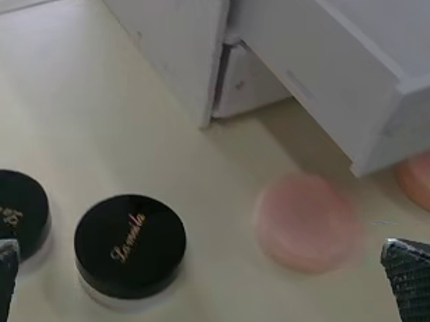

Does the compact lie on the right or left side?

Left

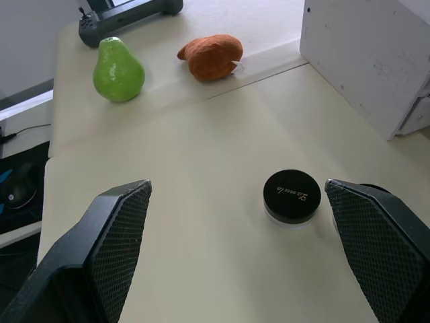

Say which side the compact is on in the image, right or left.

Right

